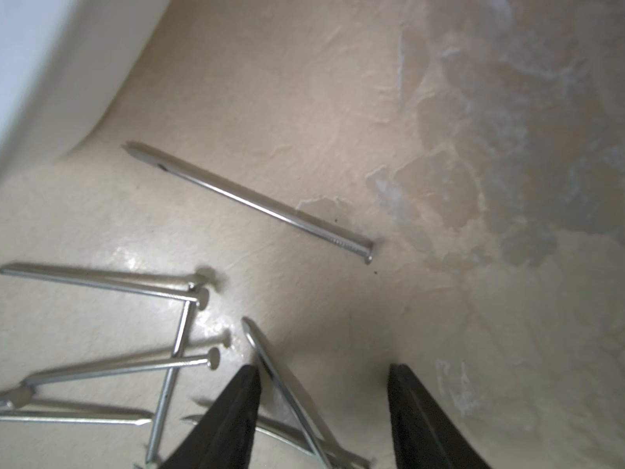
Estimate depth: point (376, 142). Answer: 8.8 centimetres
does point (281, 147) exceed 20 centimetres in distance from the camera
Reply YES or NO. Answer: NO
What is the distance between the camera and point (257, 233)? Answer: 9.3 centimetres
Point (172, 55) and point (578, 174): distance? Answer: 14.2 centimetres
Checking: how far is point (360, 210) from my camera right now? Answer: 9.1 centimetres
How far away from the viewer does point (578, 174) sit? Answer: 8.7 centimetres
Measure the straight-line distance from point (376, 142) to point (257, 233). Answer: 5.0 centimetres
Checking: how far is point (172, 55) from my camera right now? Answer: 8.6 centimetres
